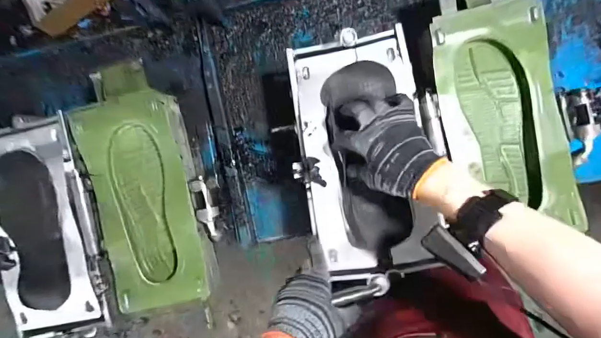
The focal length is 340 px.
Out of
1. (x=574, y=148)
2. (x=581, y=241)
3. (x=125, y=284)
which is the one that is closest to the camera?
(x=581, y=241)

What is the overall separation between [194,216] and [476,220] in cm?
44.3

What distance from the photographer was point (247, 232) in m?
0.742

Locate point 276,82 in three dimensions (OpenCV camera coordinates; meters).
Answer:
(-0.053, -0.192, 0.758)

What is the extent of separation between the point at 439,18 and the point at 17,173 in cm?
79.7

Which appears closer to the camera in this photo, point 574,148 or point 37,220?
point 574,148

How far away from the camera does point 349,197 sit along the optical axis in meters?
0.549

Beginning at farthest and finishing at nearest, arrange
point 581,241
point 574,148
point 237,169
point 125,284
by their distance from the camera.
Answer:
point 237,169
point 125,284
point 574,148
point 581,241

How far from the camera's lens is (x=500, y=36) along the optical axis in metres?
0.521

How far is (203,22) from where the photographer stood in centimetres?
75.1

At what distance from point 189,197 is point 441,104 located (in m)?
0.452

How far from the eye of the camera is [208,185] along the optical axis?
0.587m

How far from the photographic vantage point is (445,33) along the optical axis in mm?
525

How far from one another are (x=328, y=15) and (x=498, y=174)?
0.459 m

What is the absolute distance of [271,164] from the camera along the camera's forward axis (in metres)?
0.756

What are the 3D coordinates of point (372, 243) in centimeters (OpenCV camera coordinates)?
(11.5, 12.0, 55.2)

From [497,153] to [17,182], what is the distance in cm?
86.6

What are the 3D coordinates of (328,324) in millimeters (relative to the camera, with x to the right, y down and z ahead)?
(40, 220, 487)

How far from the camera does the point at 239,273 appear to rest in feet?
5.172

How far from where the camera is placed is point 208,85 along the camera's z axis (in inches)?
28.92

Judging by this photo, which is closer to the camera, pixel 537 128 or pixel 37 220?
pixel 537 128

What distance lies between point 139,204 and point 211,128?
0.217 meters

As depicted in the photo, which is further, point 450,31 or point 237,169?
point 237,169
